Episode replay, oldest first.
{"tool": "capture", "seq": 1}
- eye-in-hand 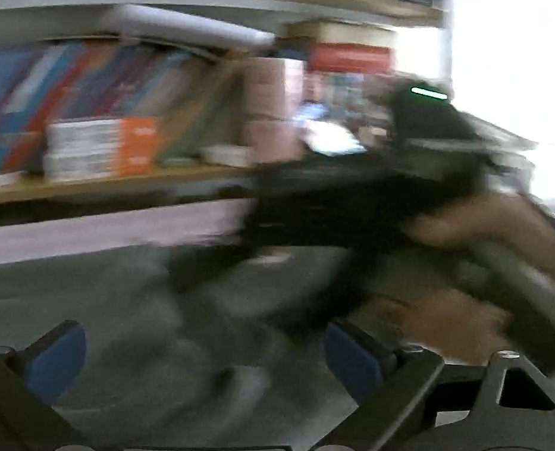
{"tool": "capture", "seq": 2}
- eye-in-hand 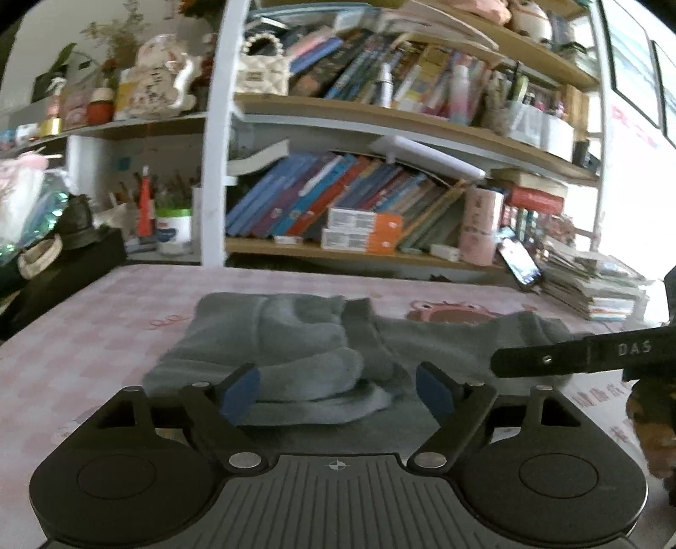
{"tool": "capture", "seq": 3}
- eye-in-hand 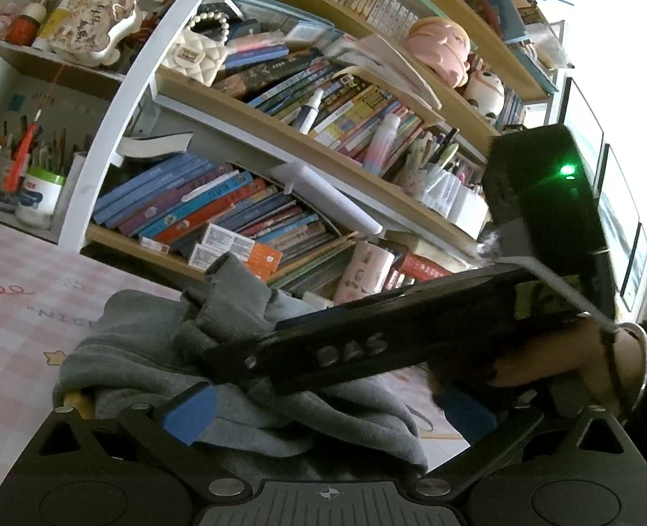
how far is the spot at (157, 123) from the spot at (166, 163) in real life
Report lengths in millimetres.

227

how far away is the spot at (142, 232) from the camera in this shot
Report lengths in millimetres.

570

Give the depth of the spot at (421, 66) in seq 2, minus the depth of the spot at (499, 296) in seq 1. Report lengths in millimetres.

361

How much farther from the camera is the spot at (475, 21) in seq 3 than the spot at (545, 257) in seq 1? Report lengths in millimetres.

514

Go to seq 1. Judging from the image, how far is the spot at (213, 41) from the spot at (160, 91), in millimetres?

110

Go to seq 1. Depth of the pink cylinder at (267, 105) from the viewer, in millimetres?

641

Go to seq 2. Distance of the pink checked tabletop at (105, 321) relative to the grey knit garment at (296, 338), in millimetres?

273

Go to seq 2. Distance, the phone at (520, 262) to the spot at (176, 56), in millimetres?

839

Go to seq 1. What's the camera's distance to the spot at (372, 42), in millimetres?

806

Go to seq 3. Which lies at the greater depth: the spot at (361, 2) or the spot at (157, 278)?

spot at (361, 2)

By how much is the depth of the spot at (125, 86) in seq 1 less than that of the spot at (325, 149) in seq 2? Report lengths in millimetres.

108

